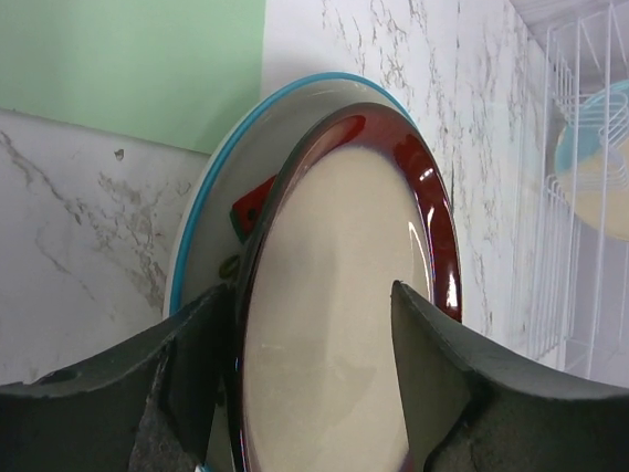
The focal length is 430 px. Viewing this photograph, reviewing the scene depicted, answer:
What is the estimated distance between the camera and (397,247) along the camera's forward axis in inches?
9.15

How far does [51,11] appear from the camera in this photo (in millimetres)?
121

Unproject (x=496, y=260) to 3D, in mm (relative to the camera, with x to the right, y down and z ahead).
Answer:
(182, 24, 431)

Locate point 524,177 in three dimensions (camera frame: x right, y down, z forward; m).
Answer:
(0.241, -0.067, 0.497)

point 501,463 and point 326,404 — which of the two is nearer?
point 501,463

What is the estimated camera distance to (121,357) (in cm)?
8.4

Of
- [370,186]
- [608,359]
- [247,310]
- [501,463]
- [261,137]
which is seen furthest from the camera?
[608,359]

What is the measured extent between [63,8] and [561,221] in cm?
69.7

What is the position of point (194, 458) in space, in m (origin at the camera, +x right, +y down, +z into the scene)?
(-0.030, 0.055, 0.106)

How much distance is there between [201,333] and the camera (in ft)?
0.371

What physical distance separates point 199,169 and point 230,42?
0.053m

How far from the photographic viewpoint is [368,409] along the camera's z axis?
0.208 meters

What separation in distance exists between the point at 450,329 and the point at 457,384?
2.1 cm

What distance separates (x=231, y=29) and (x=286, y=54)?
0.032m

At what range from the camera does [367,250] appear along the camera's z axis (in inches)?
8.30

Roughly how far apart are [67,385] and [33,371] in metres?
0.070

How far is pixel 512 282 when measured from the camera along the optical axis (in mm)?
474

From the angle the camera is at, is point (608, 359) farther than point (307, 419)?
Yes

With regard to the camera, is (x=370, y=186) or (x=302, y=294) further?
(x=370, y=186)

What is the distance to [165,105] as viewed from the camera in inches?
5.88

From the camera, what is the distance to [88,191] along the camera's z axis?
0.430ft

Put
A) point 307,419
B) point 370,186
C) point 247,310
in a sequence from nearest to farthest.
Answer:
point 247,310
point 307,419
point 370,186

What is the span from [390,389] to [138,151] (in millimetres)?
167
